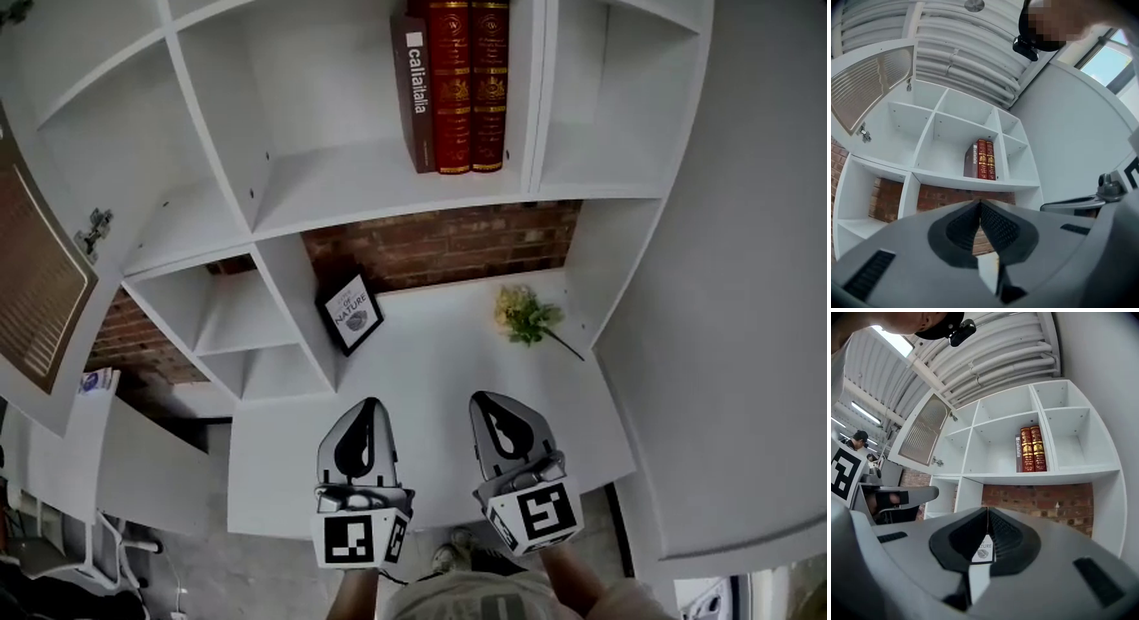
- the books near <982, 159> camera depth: 19.4 inches
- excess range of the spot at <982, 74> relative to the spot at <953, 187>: 20.1 inches
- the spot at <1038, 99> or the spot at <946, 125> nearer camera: the spot at <946, 125>
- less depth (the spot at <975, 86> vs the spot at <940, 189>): the spot at <940, 189>
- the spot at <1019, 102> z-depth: 54.5 inches
